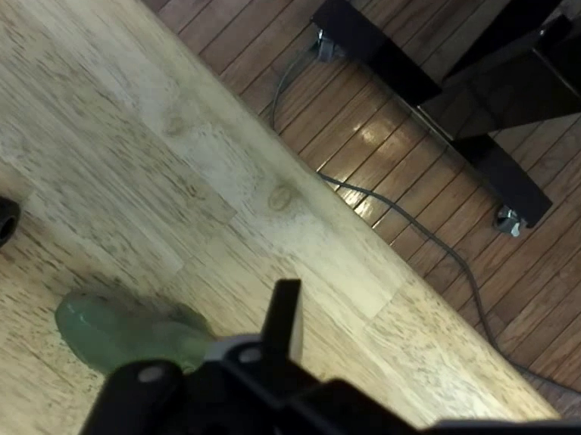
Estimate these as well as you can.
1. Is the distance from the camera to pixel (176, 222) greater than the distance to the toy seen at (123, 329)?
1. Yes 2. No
1
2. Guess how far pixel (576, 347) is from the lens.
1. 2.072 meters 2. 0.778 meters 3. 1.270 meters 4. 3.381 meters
3
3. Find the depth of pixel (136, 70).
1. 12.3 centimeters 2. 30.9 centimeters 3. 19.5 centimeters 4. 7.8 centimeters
2
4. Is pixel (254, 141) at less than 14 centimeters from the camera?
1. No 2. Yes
1
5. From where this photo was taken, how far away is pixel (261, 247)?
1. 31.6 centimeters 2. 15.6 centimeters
1
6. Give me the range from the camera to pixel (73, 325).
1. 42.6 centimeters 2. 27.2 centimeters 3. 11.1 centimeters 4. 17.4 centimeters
2
